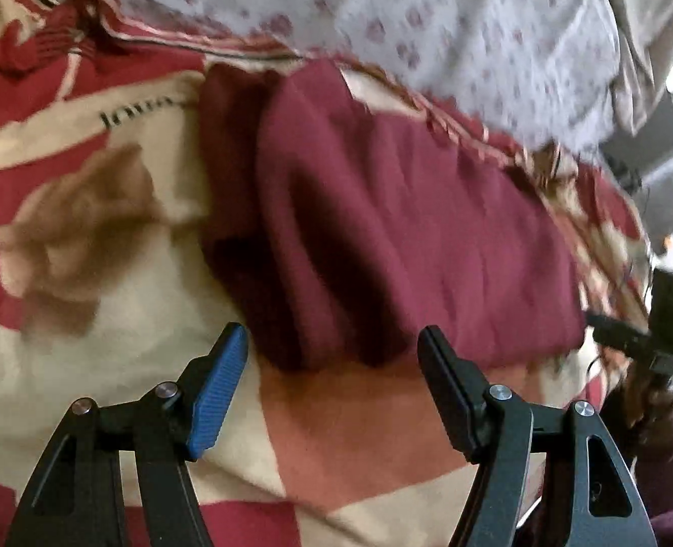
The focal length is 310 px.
camera to the patterned blanket @ (x=82, y=279) longer than camera to the spot at (x=356, y=379)? Yes or no?
No
What's the depth of the spot at (x=339, y=40) in this frame? Use inches. Leave out the unit.
10.7
Tell me the distance between the camera and the spot at (x=234, y=312). Use inches. Leave out the unit.
5.5
Is the spot at (x=422, y=429) more in the foreground than the spot at (x=362, y=280)? Yes or no?
No
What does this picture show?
It shows a folded maroon cloth lying on a colorful patterned blanket, with my gripper's dark fingers in the foreground.
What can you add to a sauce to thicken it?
A cornstarch slurry.
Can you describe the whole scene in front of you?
A crumpled maroon cloth lies on a blanket patterned in cream, red, orange and brown. Behind it is a pale fabric with small floral prints, and my two dark gripper fingers reach in from the bottom, one with a blue pad. Another dark mechanical part is visible at the right edge.
